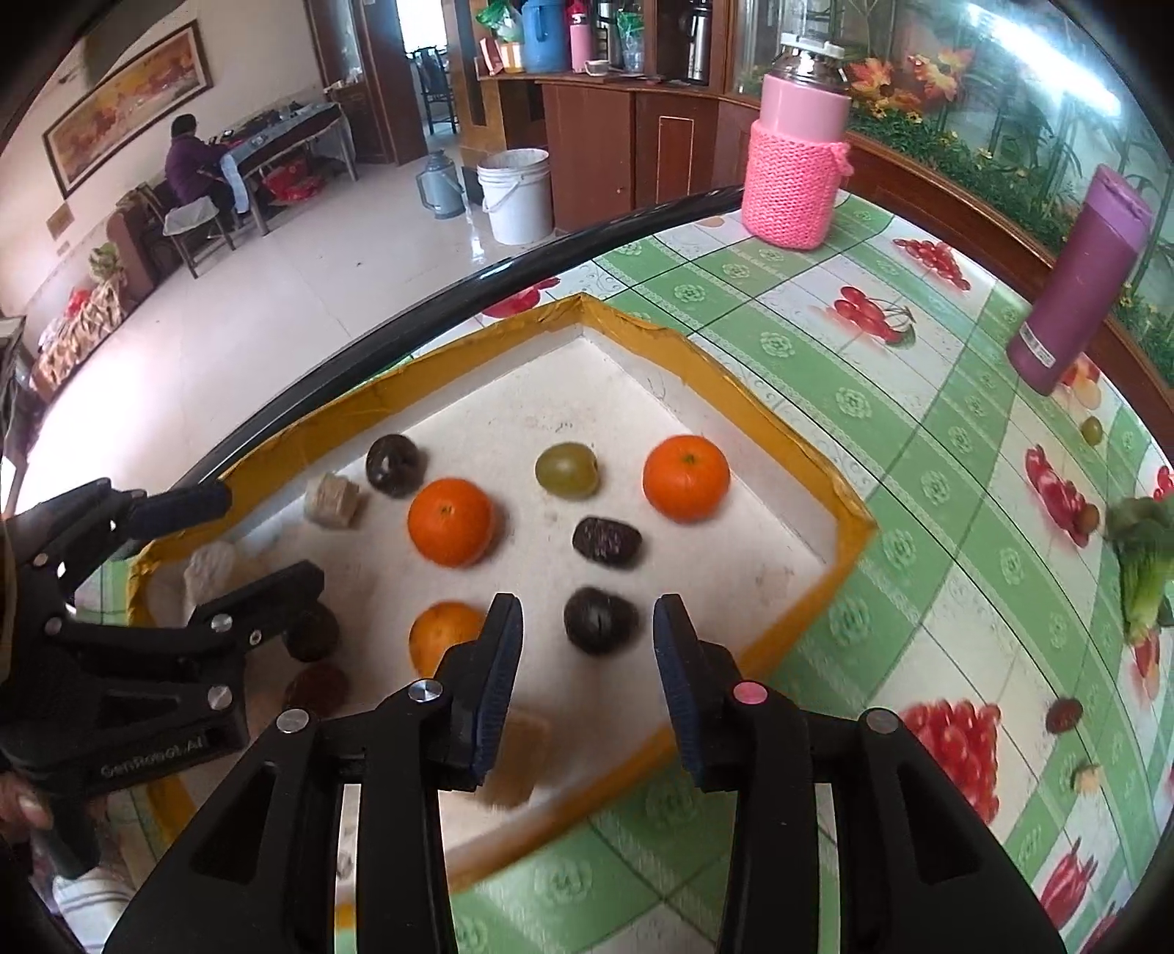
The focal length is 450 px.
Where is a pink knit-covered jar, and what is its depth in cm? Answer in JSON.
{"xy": [796, 142], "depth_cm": 22.0}
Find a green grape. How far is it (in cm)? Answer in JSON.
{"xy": [565, 470], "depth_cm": 18.0}
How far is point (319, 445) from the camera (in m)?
0.188
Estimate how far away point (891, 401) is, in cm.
21.6
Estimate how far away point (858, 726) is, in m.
0.065
